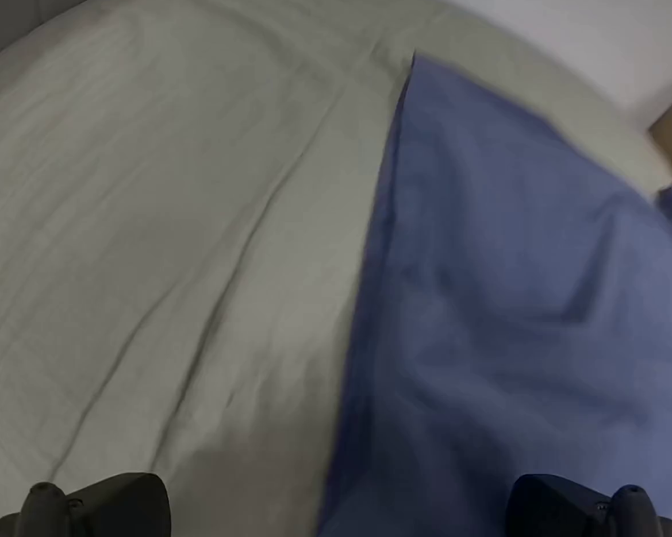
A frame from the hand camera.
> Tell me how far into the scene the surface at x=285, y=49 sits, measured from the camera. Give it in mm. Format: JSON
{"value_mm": 248}
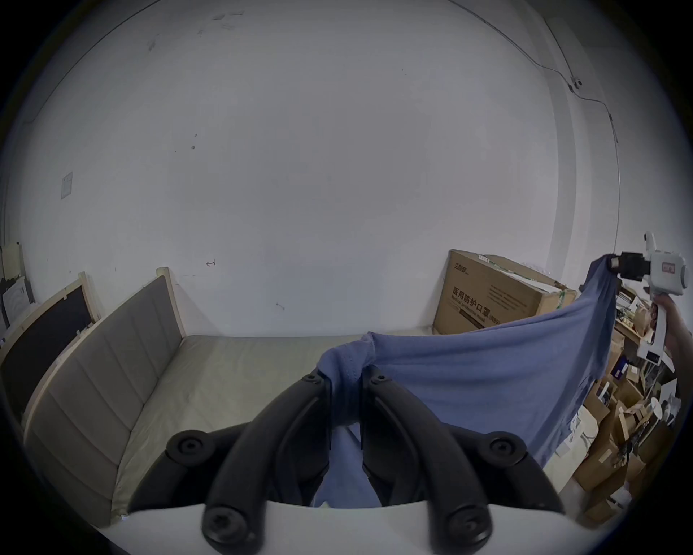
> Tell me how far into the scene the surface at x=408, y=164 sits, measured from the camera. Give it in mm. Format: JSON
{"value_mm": 857}
